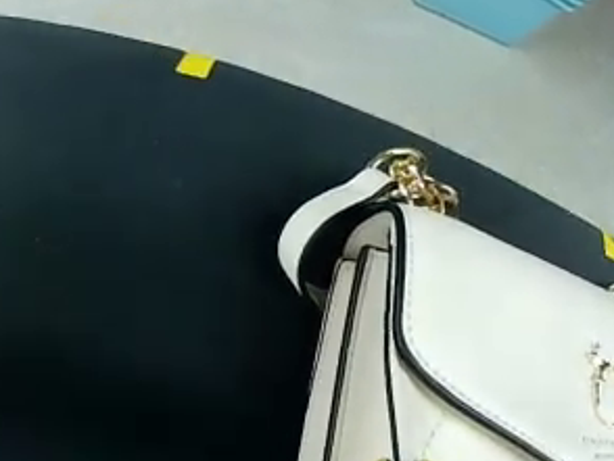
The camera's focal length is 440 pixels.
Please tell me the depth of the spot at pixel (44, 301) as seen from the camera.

16 cm

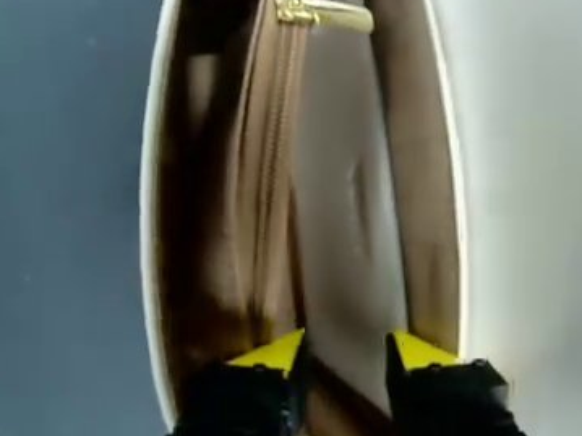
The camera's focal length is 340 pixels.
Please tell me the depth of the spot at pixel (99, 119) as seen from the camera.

16 cm

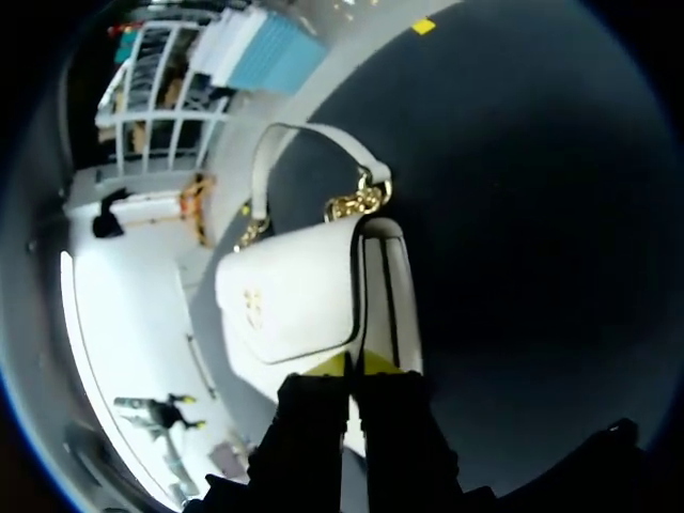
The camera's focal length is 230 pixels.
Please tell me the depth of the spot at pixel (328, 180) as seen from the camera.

16 cm

